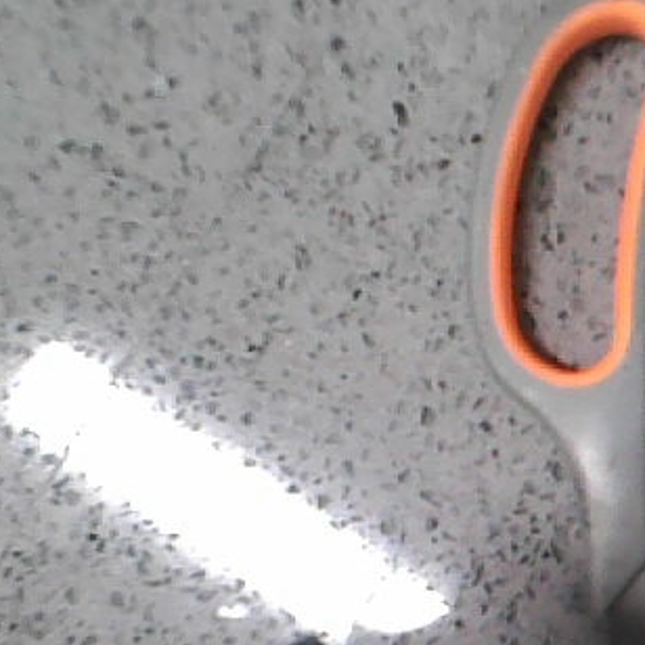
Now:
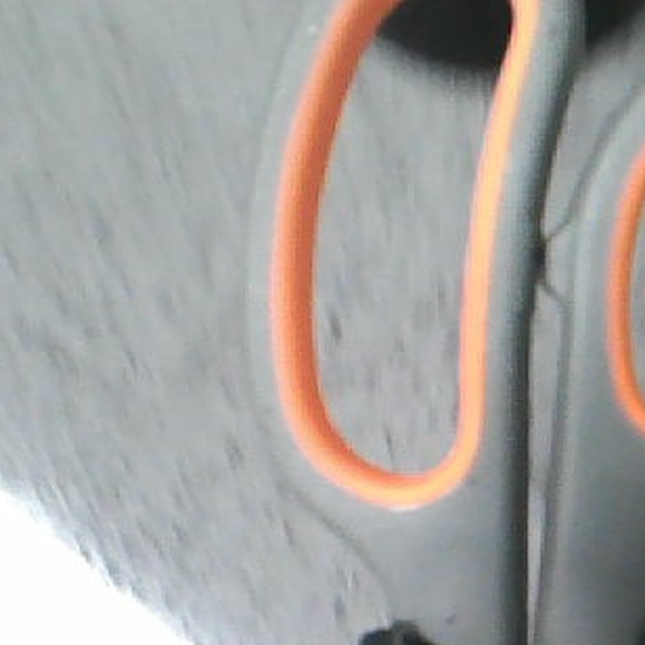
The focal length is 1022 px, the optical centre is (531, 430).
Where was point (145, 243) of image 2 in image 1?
[178, 19]
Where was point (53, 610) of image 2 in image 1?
[120, 425]
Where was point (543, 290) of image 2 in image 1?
moved
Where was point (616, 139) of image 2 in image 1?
moved
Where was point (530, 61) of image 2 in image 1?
moved
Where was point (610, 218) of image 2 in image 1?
moved
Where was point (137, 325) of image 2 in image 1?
[177, 113]
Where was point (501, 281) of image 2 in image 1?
moved
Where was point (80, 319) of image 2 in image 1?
[117, 109]
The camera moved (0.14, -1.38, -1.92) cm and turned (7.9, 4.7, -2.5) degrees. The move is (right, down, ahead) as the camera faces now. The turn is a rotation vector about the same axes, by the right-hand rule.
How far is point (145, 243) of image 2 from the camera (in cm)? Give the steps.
In image 1: (178, 19)
Lens distortion: small
With the camera's turn undone = (178, 19) rotated by (-7.9, -4.7, 2.5) degrees = (115, 149)
Parallax in y = 149 - 243 = -94 px
Pixels from centre = 149 - 430 = -281 px
Depth = (focal length * move down - pixels from centre * move ahead) / parallax = (1022 * (-1.38) - (-281) * (-1.92)) / (-94) = (-1410.36 - 539.52) / (-94) = -1949.88 / (-94) = 20.7 cm
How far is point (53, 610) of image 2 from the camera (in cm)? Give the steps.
In image 1: (120, 425)
Lens distortion: small
With the camera's turn undone = (120, 425) rotated by (-7.9, -4.7, 2.5) degrees = (13, 549)
Parallax in y = 549 - 610 = -61 px
Pixels from centre = 549 - 430 = 119 px
Depth = (focal length * move down - pixels from centre * move ahead) / parallax = (1022 * (-1.38) - 119 * (-1.92)) / (-61) = (-1410.36 - (-228.48)) / (-61) = -1181.88 / (-61) = 19.4 cm
